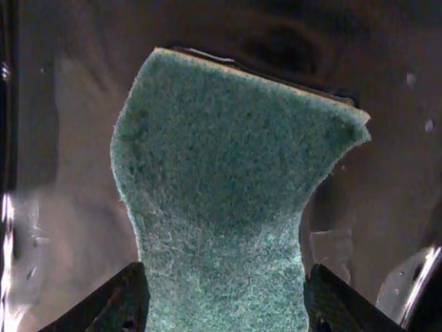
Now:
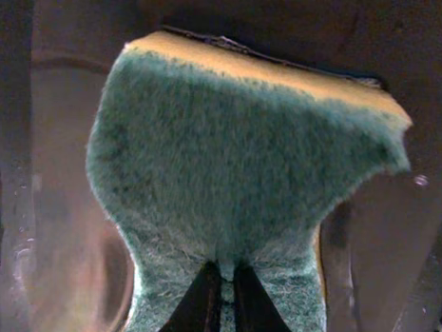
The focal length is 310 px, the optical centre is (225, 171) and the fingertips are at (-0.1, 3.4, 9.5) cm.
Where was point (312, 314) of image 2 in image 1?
[300, 304]
